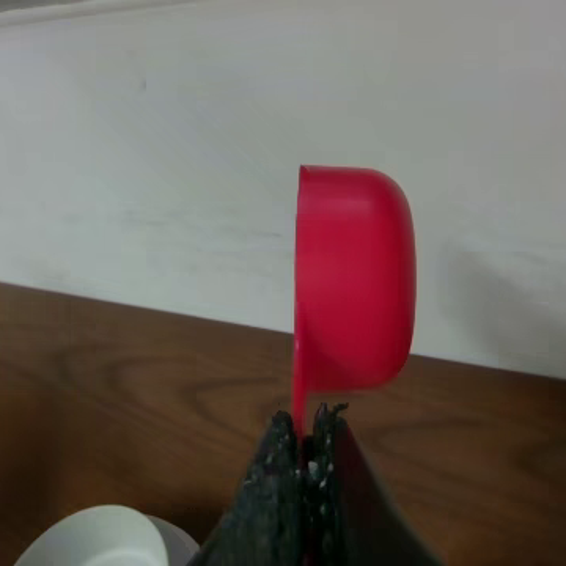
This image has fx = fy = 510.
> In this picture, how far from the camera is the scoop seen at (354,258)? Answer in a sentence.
From the viewpoint of this photo, the scoop seen at (354,258) is 0.099 m away.
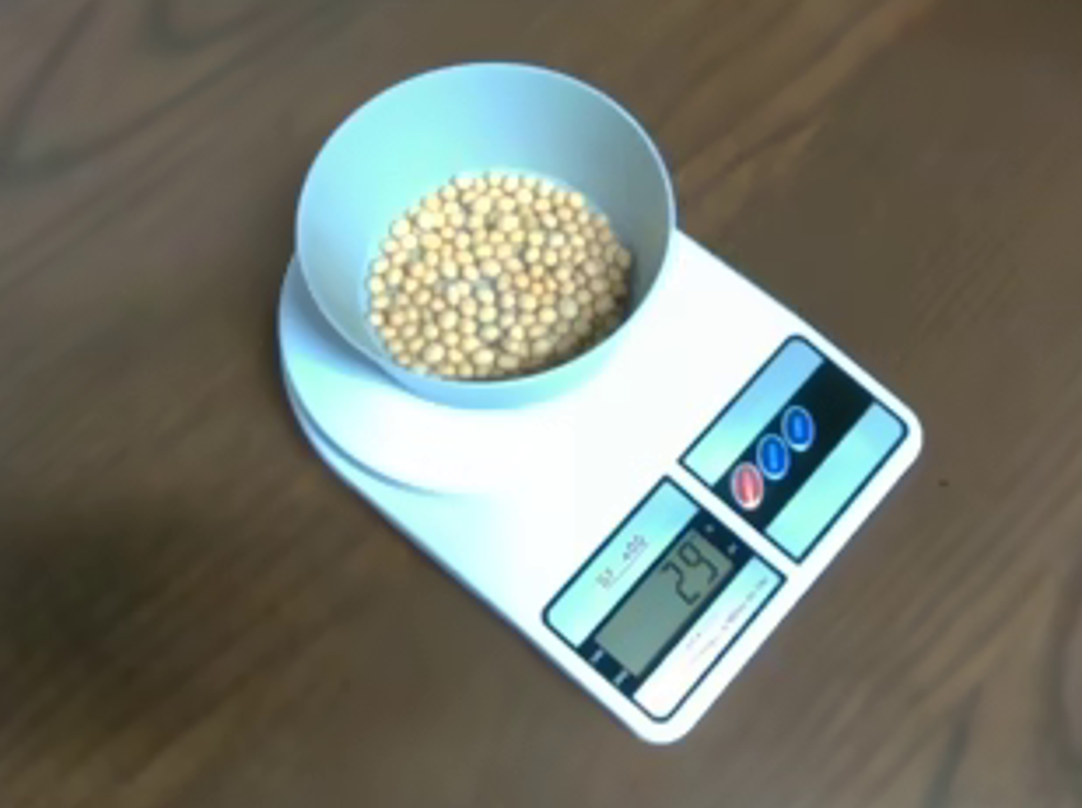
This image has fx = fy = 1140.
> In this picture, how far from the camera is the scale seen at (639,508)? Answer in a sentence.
From the viewpoint of this photo, the scale seen at (639,508) is 0.396 m away.
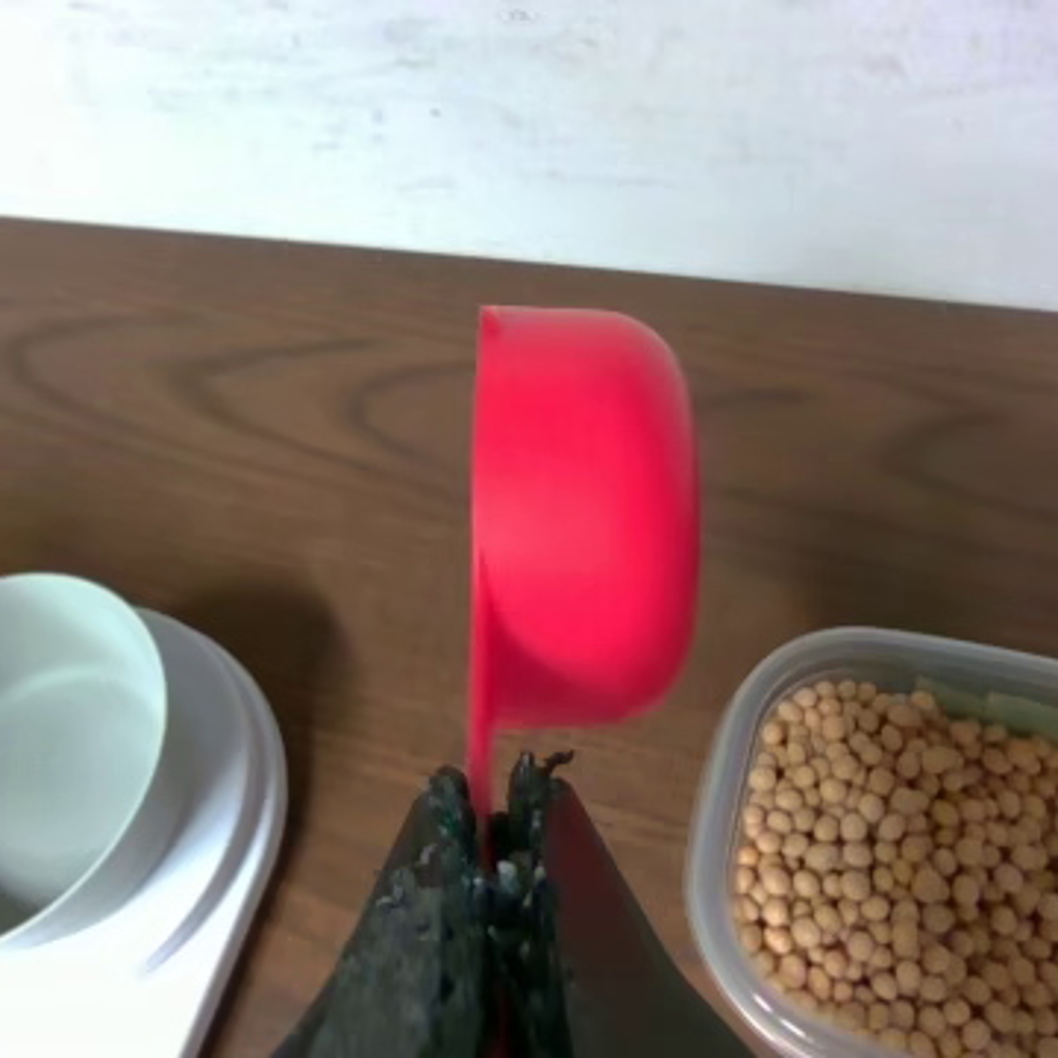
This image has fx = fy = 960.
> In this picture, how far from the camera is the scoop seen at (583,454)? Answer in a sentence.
From the viewpoint of this photo, the scoop seen at (583,454) is 0.097 m away.
